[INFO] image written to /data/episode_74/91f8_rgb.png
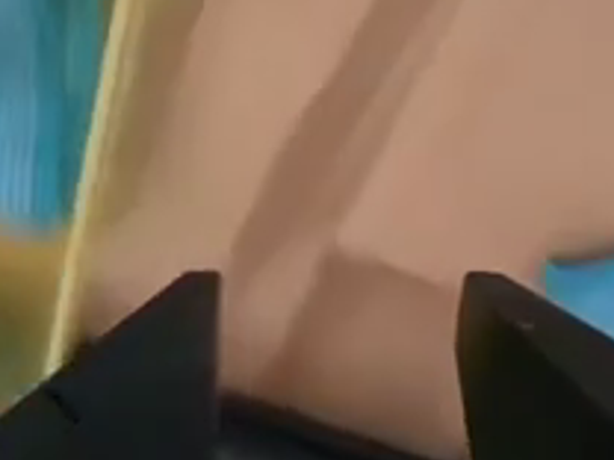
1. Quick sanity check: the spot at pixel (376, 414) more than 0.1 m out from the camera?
yes
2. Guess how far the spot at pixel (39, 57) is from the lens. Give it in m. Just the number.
0.192
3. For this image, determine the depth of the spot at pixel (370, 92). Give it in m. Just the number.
0.206
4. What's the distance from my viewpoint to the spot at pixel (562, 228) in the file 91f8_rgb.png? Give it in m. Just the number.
0.223
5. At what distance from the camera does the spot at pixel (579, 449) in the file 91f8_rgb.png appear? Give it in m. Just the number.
0.079
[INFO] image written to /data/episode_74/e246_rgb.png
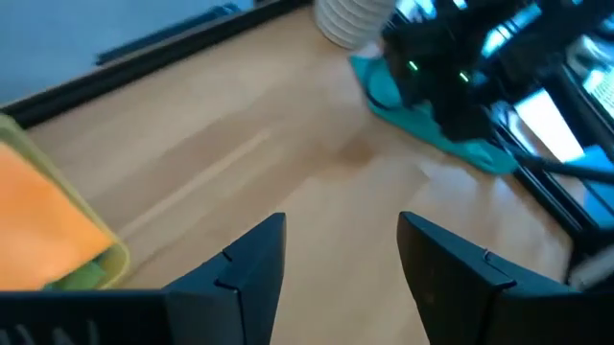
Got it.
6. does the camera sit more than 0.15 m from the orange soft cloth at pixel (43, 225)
yes
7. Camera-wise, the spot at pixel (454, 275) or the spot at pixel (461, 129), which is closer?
spot at pixel (454, 275)
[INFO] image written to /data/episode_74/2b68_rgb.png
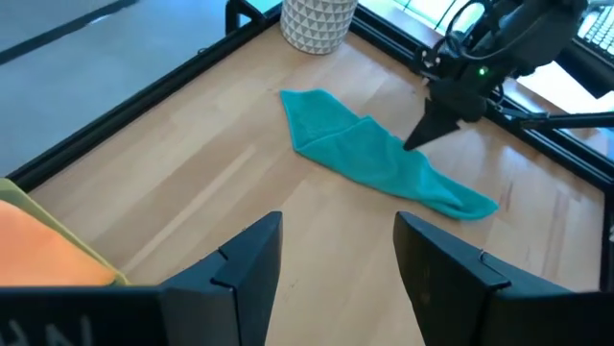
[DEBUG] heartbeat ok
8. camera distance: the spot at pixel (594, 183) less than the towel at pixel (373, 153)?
no
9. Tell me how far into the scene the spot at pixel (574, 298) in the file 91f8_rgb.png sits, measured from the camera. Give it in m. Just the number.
0.231
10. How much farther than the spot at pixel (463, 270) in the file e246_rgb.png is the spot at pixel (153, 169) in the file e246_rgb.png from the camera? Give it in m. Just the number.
0.295
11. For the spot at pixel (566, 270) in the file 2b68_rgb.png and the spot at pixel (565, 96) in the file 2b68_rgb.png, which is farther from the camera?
spot at pixel (565, 96) in the file 2b68_rgb.png
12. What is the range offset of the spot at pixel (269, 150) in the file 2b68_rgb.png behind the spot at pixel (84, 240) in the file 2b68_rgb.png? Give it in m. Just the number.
0.118
